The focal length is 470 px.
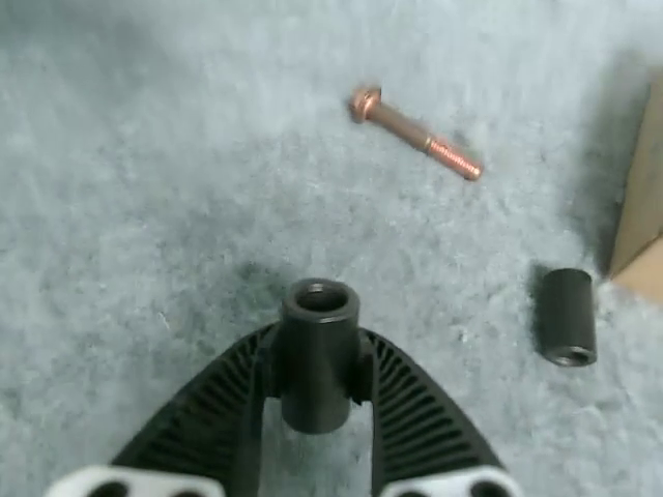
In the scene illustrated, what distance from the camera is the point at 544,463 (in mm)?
157

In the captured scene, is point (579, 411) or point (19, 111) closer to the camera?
point (579, 411)

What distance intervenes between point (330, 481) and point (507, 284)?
4.09 inches

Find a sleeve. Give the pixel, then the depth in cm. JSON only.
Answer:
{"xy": [318, 331], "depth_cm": 10.5}

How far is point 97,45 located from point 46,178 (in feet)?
0.324

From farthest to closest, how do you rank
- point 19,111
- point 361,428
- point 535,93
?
point 535,93 > point 19,111 > point 361,428

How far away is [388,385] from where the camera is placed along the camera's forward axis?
0.335ft

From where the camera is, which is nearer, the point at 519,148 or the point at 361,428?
the point at 361,428

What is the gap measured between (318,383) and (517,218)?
0.462 ft

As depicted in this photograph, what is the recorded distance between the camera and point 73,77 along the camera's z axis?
24.6 centimetres

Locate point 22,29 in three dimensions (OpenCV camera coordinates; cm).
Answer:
(-18.6, -12.7, 26.7)

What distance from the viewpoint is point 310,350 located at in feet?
0.352

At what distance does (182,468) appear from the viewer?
0.255 feet

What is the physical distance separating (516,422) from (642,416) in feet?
0.155

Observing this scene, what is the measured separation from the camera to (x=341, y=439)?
15.6 cm

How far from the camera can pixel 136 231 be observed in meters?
0.196

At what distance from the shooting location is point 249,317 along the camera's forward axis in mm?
178

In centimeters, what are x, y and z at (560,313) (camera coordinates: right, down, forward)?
(8.1, 2.4, 17.6)
